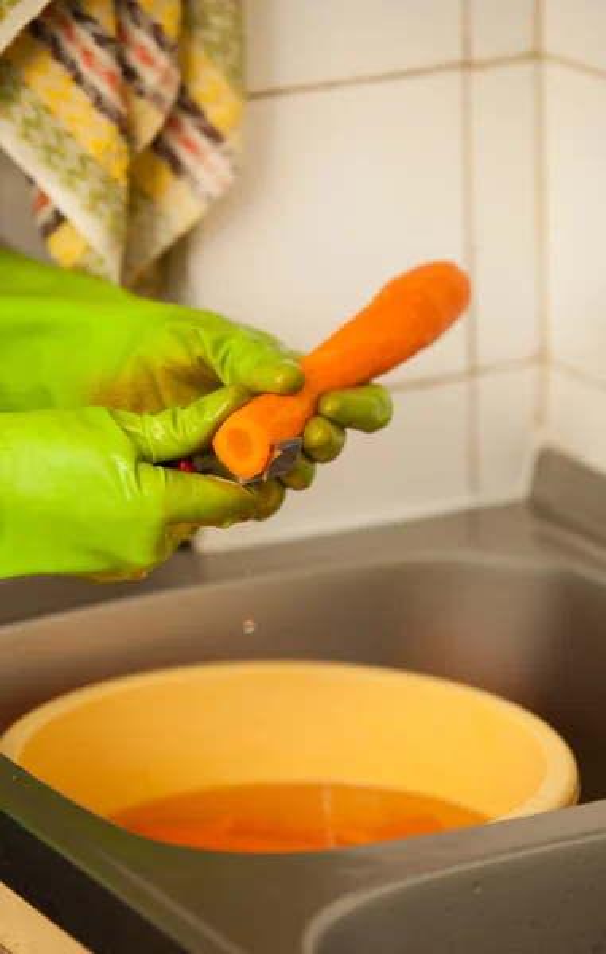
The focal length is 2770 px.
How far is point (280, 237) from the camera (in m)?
1.910
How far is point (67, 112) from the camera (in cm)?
177.9
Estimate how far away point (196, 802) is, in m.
1.841
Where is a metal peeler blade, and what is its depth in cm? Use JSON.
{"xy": [279, 461], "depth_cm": 159.9}
